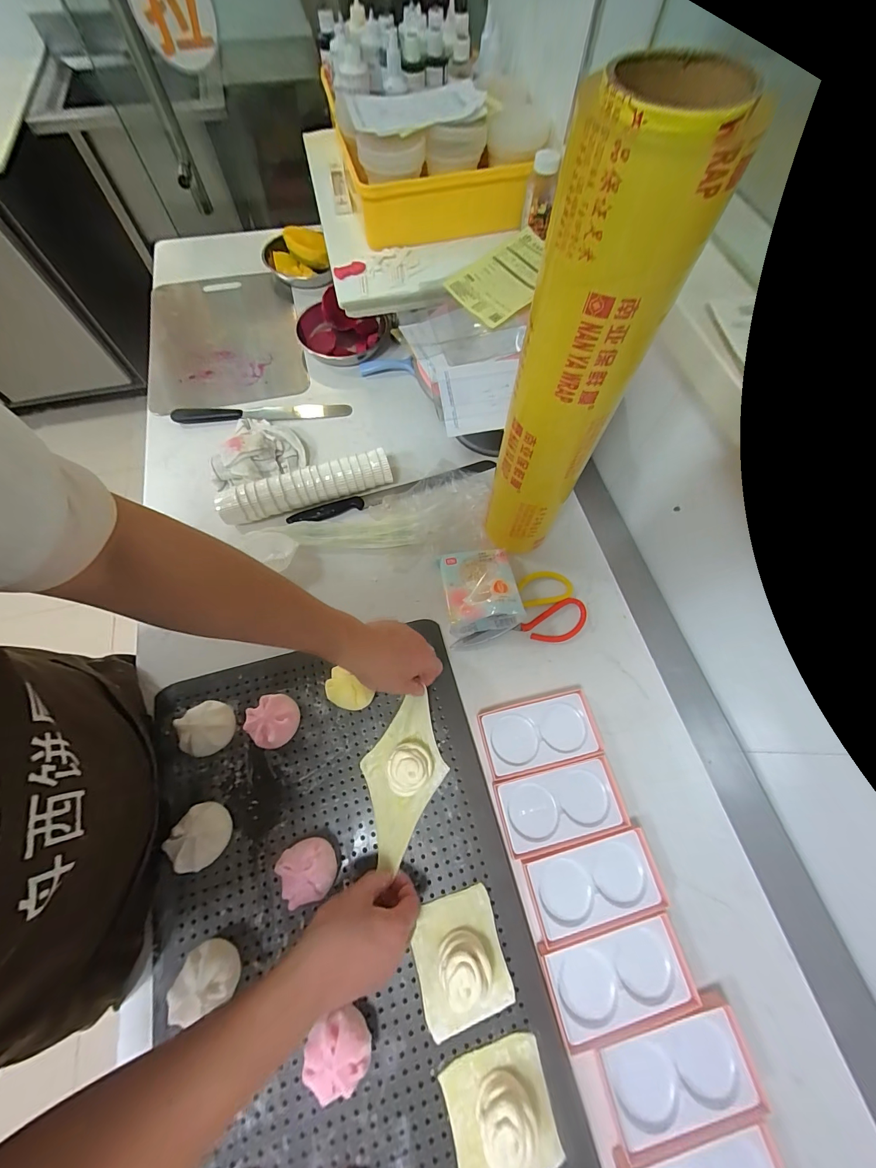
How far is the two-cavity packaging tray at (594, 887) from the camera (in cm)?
44.6
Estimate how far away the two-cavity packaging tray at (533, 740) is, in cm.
51.1
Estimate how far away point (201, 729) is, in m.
0.465
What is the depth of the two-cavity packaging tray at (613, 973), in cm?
41.5
